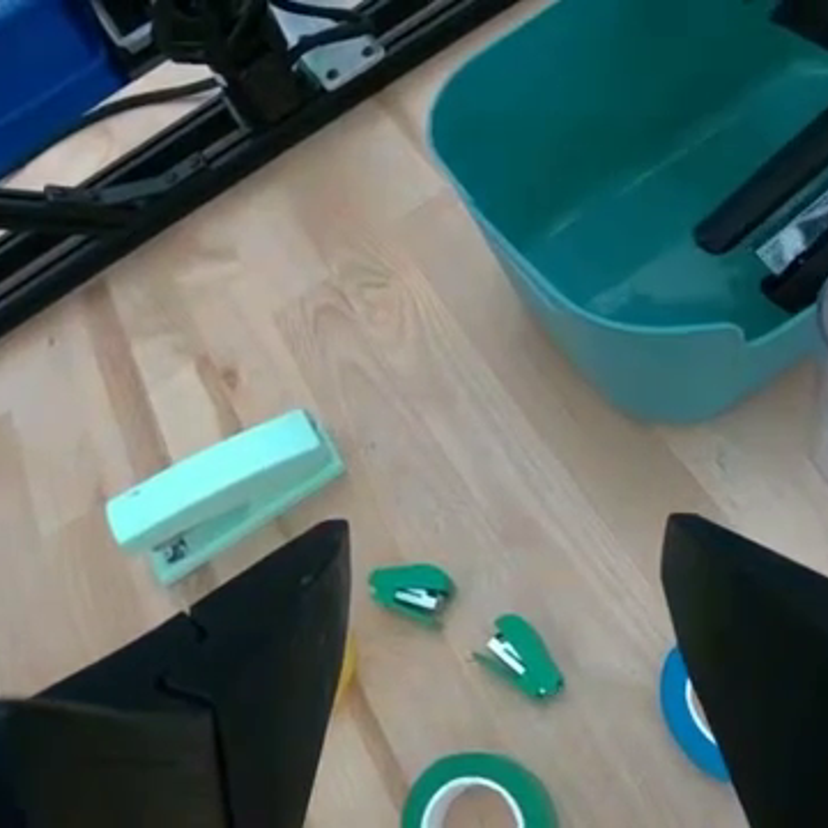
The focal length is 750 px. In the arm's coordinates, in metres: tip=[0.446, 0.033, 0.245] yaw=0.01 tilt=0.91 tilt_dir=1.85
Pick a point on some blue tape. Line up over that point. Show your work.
Blue tape: at (677, 725)
Going straight down, the gripper lands at: (651, 731)
Gap right in the picture ≈ 0.012 m
Gap up in the picture ≈ -0.001 m
Picture right, in the arm's axes = (cos(yaw), sin(yaw)) = (cos(0.01), sin(0.01)) = (1.000, 0.010)
Picture up, in the arm's axes = (-sin(yaw), cos(yaw)) = (-0.010, 1.000)
Move = gap right × picture right + gap up × picture up = 0.012 × (1.000, 0.010) + (-0.001) × (-0.010, 1.000) = (0.012, -0.001) m
Goal = tip + move = (0.446, 0.033) + (0.012, -0.001) = (0.458, 0.032) m
Distance to move = √(0.012² + (-0.001)²) = 0.012 m
Already lined up (within 0.02 m)? 0.012 < 0.02, so yes
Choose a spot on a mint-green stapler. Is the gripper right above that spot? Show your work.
Mint-green stapler: at (224, 493)
Going straight down, the gripper lands at: (651, 731)
Gap right in the picture ≈ -0.189 m
Gap up in the picture ≈ 0.113 m
Picture right, in the arm's axes = (cos(yaw), sin(yaw)) = (cos(0.01), sin(0.01)) = (1.000, 0.010)
Picture up, in the arm's axes = (-sin(yaw), cos(yaw)) = (-0.010, 1.000)
Move = gap right × picture right + gap up × picture up = -0.189 × (1.000, 0.010) + 0.113 × (-0.010, 1.000) = (-0.190, 0.111) m
Goal = tip + move = (0.446, 0.033) + (-0.190, 0.111) = (0.256, 0.144) m
Distance to move = √((-0.190)² + 0.111²) = 0.220 m
Lined up (within 0.02 m)? 0.220 ≥ 0.02, so no
